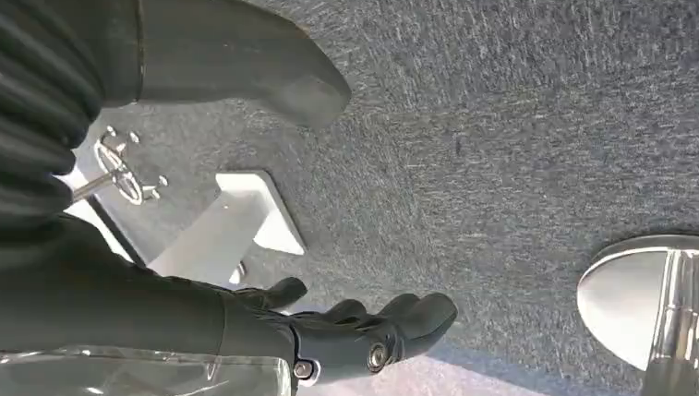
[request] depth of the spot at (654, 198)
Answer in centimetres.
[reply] About 60.0 cm.
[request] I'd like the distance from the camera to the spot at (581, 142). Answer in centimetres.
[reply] Roughly 62.0 cm from the viewpoint.
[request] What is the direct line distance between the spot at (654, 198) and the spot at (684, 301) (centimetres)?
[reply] Somewhere around 17.5 cm.
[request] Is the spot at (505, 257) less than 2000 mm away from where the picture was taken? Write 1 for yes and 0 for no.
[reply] 1
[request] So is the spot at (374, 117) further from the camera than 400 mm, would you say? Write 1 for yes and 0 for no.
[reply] 1
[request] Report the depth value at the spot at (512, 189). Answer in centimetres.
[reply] The camera is 73.7 cm from the spot at (512, 189).
